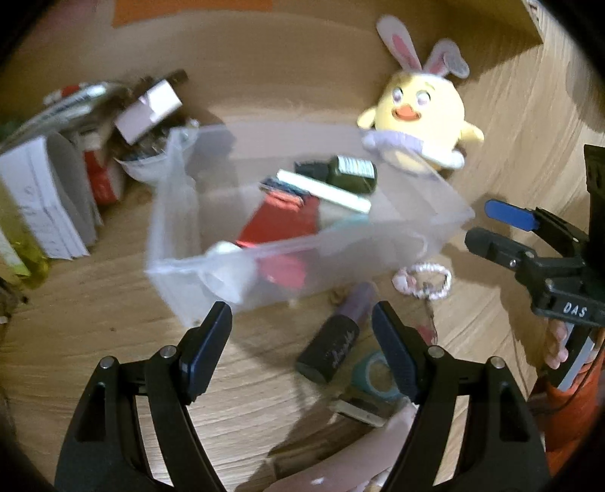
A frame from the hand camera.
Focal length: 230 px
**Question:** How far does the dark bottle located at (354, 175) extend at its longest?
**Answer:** I'd put the dark bottle located at (354, 175) at 9.5 centimetres.

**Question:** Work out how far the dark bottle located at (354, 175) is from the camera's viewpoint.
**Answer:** It's roughly 24.5 centimetres from the lens.

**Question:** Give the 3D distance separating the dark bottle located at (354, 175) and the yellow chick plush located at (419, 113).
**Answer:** Straight line: 15.8 centimetres.

